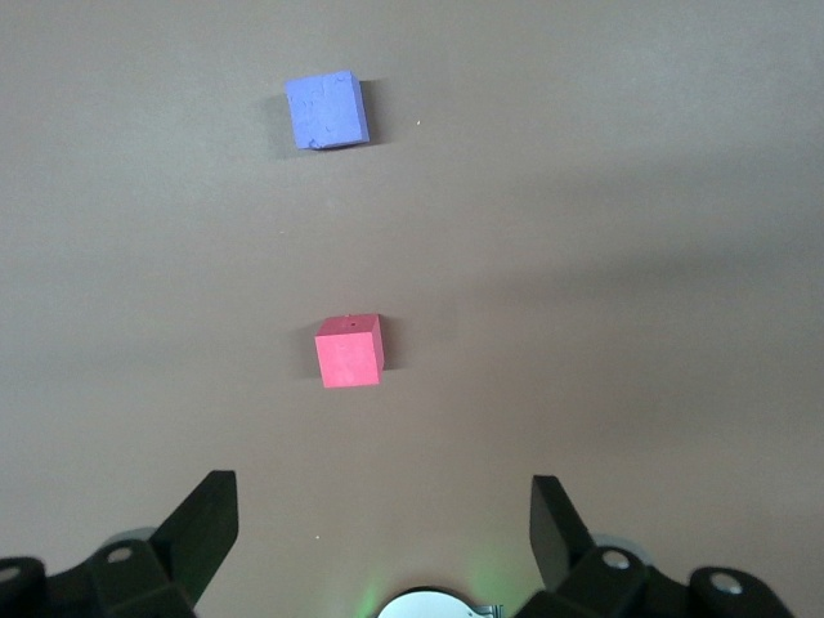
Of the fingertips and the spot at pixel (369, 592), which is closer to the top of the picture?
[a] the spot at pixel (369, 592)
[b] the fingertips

[b] the fingertips

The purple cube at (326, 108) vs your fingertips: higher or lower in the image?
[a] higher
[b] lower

[a] higher

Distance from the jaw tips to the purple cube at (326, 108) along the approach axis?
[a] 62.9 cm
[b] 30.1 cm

[b] 30.1 cm

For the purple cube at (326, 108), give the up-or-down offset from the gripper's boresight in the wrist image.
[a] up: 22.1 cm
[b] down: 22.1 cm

[a] up: 22.1 cm

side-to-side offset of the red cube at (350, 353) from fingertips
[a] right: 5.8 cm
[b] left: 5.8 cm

[b] left: 5.8 cm

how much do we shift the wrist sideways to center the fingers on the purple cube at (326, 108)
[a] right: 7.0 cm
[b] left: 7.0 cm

[b] left: 7.0 cm

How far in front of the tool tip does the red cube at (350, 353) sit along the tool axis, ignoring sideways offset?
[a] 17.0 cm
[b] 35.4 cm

[b] 35.4 cm

